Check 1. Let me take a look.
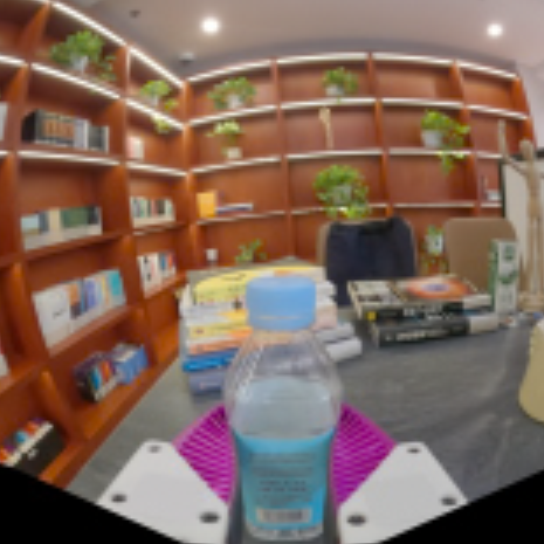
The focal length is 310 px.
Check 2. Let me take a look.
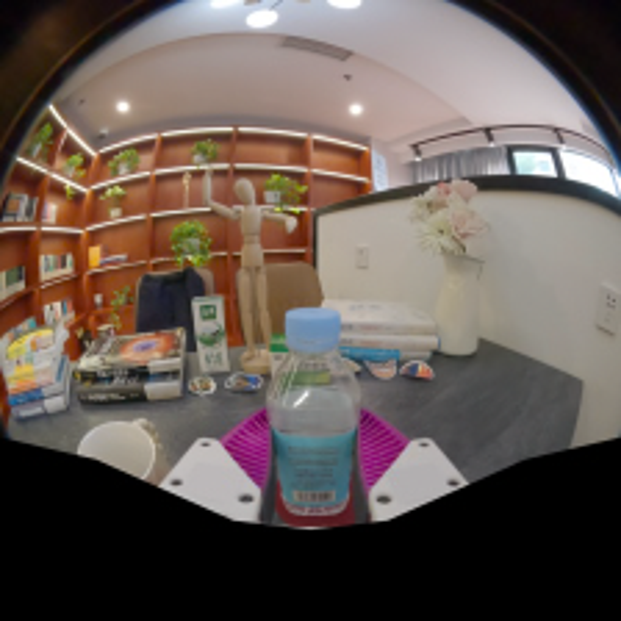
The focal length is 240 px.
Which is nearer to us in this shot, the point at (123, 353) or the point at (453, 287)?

The point at (123, 353) is in front.

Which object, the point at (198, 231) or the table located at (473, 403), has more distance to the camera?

The point at (198, 231) is deeper.

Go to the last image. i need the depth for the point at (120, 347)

Approximately 0.35 metres.

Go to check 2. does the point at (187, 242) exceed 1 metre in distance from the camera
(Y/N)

Y.

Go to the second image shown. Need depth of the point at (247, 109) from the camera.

1.70 metres, roughly.

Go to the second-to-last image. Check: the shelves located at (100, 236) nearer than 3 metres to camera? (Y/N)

Y.

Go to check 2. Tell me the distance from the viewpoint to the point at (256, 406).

Close to 0.31 metres.

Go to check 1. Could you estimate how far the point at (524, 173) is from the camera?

0.39 metres from the camera.

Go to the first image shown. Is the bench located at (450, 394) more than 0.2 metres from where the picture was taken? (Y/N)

Y.

